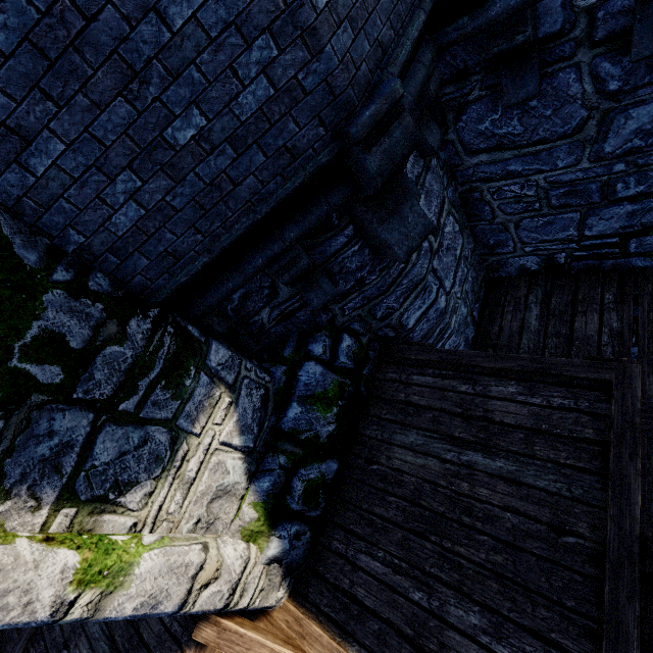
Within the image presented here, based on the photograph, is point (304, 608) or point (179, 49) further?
point (304, 608)

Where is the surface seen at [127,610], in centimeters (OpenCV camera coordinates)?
(-131, 186, 214)

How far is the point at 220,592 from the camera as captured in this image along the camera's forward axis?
2.68 m

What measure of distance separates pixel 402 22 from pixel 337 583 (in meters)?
4.73

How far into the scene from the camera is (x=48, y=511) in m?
2.00

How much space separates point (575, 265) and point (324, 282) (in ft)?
14.7

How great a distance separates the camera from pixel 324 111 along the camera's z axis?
6.75 feet

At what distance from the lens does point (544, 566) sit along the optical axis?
7.65 ft

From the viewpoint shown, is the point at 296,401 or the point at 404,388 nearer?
the point at 296,401

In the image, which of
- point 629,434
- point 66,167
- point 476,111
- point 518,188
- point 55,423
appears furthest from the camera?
point 518,188

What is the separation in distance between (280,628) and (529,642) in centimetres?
210

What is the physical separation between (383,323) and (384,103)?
254 cm

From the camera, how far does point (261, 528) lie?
3.08 meters

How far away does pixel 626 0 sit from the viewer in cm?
272

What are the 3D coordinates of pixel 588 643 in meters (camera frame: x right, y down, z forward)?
(1.64, 1.99, 2.05)

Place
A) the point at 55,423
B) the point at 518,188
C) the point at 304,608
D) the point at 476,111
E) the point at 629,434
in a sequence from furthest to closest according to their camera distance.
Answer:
the point at 518,188, the point at 476,111, the point at 304,608, the point at 629,434, the point at 55,423

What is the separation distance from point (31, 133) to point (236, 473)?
2.82m

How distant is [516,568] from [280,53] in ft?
12.3

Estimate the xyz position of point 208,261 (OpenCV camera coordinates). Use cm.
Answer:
(-88, -49, 245)

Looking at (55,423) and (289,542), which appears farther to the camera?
(289,542)

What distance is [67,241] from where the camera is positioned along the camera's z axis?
211cm

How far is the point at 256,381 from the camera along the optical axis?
10.9ft

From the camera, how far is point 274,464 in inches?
127
